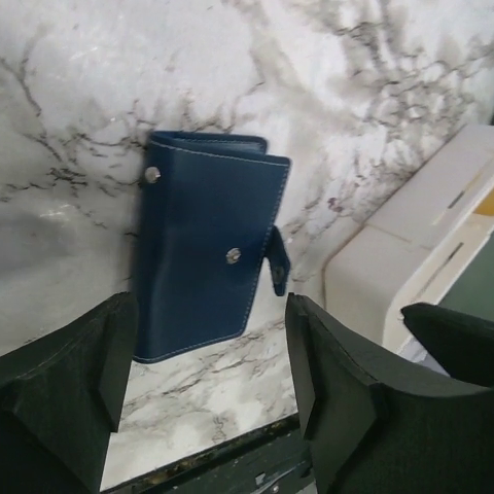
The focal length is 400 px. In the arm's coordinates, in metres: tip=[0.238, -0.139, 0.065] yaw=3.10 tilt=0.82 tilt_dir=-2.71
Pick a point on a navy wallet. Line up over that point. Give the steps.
Navy wallet: pixel (212, 187)
Going straight down, the gripper lands at: (149, 262)
Gap right in the image ≈ 0.032 m
Gap up in the image ≈ 0.027 m
Image right, in the arm's axes = (cos(yaw), sin(yaw)) = (cos(3.10), sin(3.10)) = (-0.999, 0.042)
Image up, in the arm's axes = (-sin(yaw), cos(yaw)) = (-0.042, -0.999)
Move = gap right × image right + gap up × image up = 0.032 × (-0.999, 0.042) + 0.027 × (-0.042, -0.999) = (-0.033, -0.026) m
New position = tip + move = (0.238, -0.139) + (-0.033, -0.026) = (0.205, -0.165) m
Length of the move = √((-0.033)² + (-0.026)²) = 0.042 m
Lined up already (within 0.02 m)? 0.042 ≥ 0.02, so no
